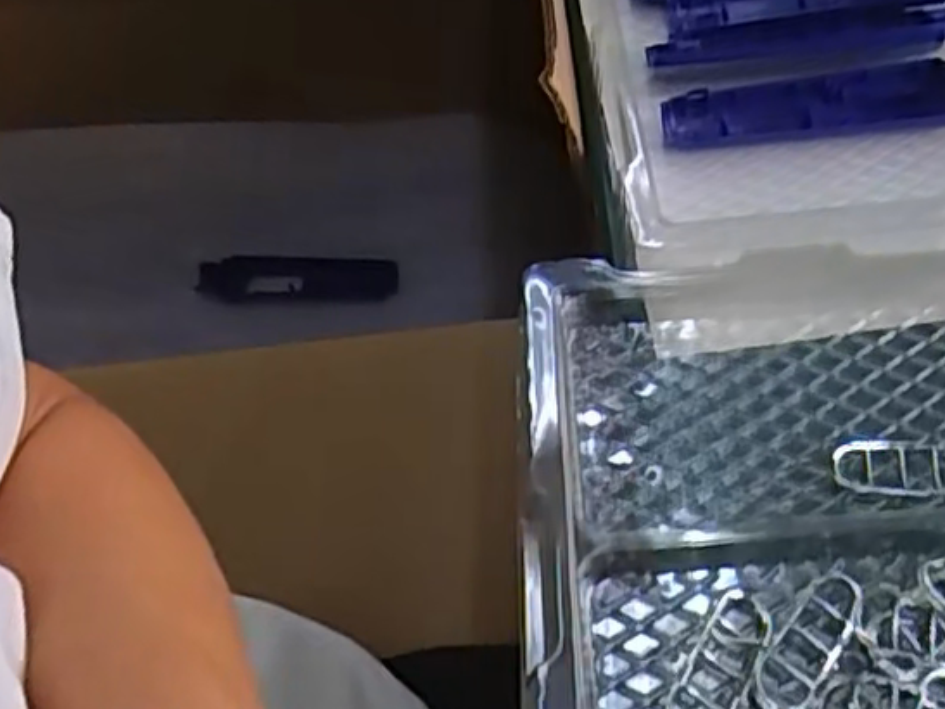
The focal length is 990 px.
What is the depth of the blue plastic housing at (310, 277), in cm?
85.7
